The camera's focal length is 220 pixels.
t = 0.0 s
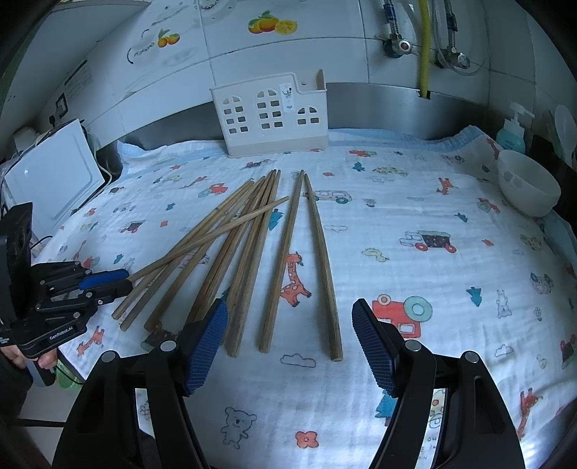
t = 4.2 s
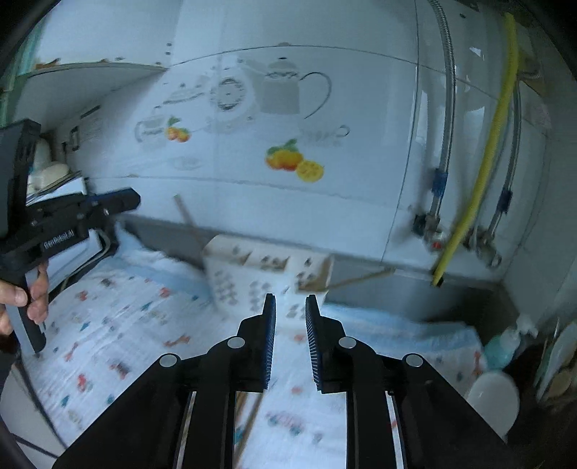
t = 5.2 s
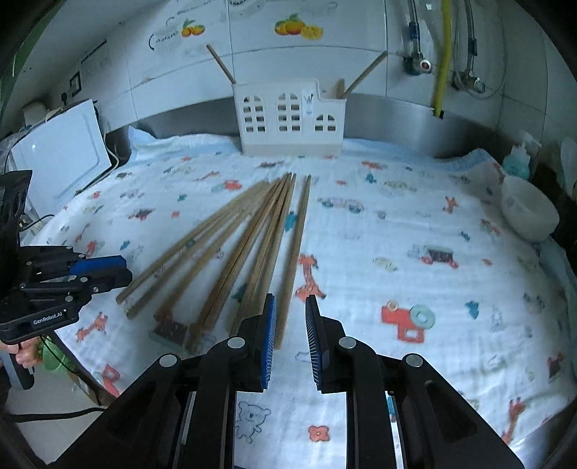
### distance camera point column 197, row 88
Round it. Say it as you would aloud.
Forty centimetres

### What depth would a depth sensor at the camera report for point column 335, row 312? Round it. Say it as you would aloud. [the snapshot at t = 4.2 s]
Forty-one centimetres

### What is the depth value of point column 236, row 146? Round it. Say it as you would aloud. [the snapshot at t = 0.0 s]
Thirty-seven centimetres

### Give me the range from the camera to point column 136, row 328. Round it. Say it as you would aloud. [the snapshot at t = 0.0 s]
Fifteen centimetres

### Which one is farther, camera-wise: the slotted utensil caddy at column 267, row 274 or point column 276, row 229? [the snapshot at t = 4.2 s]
Point column 276, row 229

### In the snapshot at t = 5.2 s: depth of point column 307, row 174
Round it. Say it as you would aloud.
Thirty-two centimetres

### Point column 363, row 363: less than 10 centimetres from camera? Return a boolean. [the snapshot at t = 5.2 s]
True

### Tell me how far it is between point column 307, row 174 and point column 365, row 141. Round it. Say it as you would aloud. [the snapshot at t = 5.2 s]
Twenty centimetres

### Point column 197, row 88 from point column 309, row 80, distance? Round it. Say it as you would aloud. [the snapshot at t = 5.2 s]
Thirty centimetres

